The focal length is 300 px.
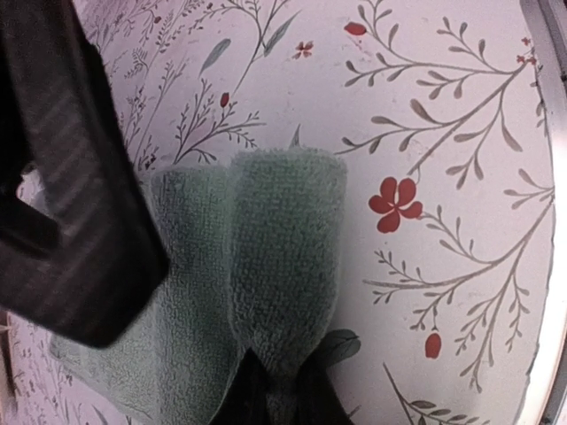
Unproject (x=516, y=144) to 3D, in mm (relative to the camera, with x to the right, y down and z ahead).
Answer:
(80, -22, 79)

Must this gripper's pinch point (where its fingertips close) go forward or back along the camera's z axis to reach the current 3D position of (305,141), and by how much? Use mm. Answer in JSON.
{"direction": "forward", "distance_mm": 22}

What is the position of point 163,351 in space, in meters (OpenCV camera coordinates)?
(-0.047, 0.057, 0.105)

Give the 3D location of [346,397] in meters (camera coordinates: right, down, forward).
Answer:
(0.023, 0.067, 0.091)

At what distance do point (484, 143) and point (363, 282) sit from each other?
6.3 cm

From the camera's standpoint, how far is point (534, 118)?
3.03 inches

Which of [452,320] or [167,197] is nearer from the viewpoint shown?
[452,320]

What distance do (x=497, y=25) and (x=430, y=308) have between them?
0.115m

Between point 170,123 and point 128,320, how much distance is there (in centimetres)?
14.0

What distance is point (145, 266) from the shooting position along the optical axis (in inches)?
1.49

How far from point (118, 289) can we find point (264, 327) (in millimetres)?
53

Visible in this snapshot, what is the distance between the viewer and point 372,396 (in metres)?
0.087

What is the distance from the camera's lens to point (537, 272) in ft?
0.231

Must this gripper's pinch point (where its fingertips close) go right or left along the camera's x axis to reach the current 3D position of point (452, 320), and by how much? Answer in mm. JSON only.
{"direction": "right", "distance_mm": 54}

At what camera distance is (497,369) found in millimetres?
70

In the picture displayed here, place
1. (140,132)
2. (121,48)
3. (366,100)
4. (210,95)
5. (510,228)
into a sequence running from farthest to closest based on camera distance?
(121,48) → (140,132) → (210,95) → (366,100) → (510,228)

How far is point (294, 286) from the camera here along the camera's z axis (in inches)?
3.13

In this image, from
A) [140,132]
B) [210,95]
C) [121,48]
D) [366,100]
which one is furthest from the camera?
[121,48]

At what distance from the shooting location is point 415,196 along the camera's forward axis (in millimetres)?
94

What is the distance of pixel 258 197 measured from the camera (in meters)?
0.081

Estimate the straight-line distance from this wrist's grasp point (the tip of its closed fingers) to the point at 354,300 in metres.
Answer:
0.032

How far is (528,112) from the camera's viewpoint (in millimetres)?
78

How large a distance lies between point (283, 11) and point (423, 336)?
0.160 meters

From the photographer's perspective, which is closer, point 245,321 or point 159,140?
point 245,321

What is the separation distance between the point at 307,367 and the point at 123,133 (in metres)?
0.178

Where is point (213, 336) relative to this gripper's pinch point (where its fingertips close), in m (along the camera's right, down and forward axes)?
(-0.024, -0.007, 0.004)

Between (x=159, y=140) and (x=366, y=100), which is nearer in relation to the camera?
(x=366, y=100)
